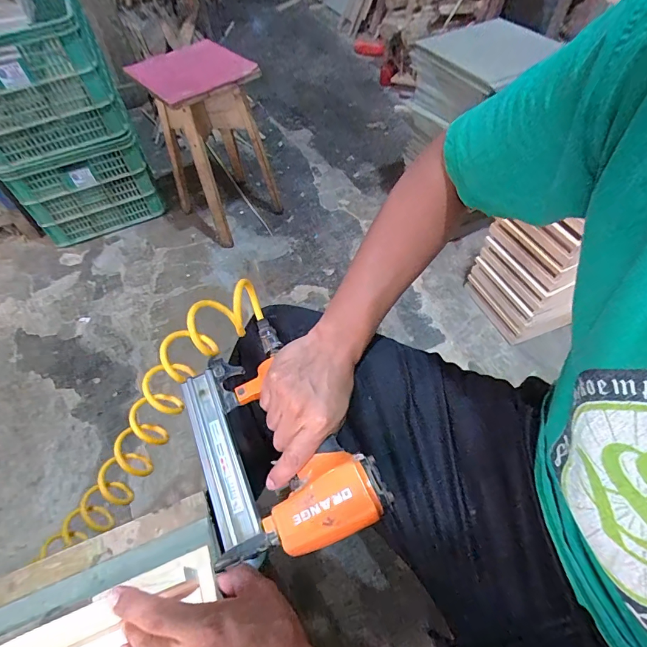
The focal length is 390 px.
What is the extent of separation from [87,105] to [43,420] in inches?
36.60

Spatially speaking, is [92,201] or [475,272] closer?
[475,272]

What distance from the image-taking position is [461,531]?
0.356 m

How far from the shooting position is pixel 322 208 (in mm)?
1410

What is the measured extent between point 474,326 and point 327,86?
1.456 metres

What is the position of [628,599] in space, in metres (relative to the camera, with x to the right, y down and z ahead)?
(0.192, 0.174, 0.243)

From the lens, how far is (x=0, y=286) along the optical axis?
1.339m

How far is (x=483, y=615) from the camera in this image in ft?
1.035

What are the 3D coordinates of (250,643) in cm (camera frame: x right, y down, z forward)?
(-5.5, 24.2, 29.2)

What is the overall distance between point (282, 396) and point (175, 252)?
3.671ft

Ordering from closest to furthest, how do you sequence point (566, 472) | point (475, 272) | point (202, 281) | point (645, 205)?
point (645, 205)
point (566, 472)
point (475, 272)
point (202, 281)

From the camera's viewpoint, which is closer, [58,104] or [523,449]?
[523,449]

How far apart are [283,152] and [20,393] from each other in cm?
126.5

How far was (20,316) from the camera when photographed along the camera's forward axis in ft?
4.037

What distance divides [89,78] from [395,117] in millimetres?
1181

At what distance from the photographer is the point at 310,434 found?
14.72 inches

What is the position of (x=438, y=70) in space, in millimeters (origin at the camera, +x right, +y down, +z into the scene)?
(326, -720, 1096)

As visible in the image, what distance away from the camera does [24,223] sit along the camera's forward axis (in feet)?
4.712

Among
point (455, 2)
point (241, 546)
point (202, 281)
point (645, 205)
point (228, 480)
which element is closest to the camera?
point (645, 205)

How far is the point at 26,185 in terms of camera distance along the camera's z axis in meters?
1.237

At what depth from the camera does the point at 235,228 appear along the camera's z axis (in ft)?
4.493

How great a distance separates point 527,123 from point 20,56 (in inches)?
55.75

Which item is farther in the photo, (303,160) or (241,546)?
(303,160)
